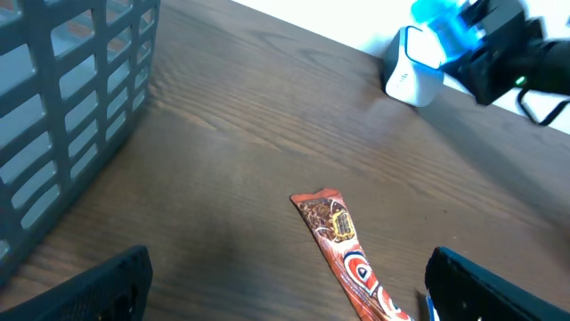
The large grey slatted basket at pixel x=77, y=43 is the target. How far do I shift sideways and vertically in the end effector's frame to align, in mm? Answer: The gripper should go 94 mm left and 63 mm up.
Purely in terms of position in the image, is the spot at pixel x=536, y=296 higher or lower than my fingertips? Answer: The spot at pixel x=536, y=296 is lower in the image.
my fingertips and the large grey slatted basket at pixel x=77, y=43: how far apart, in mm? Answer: Roughly 132 mm.
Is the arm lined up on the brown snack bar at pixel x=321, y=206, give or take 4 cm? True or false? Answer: false
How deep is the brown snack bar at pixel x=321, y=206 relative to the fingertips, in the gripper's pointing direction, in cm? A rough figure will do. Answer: Close to 15 cm.
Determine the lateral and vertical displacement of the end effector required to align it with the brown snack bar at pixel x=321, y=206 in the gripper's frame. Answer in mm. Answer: Aligning the claw with the brown snack bar at pixel x=321, y=206 in the gripper's own frame takes 33 mm right and 83 mm down.
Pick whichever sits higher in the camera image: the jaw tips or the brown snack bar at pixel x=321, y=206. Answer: The brown snack bar at pixel x=321, y=206 is higher in the camera image.
